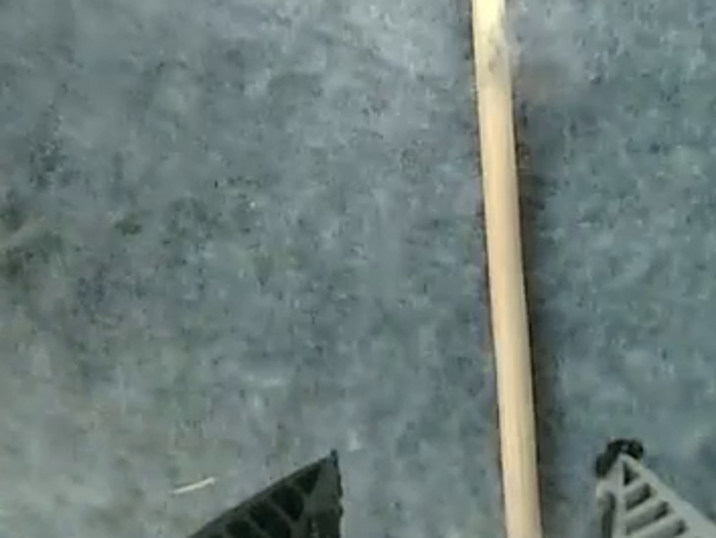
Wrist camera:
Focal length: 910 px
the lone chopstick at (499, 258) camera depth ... 15.5cm
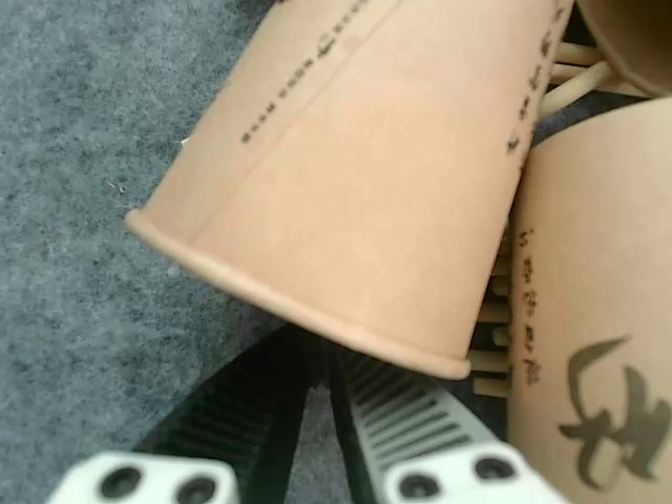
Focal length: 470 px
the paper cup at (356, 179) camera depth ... 7.1cm
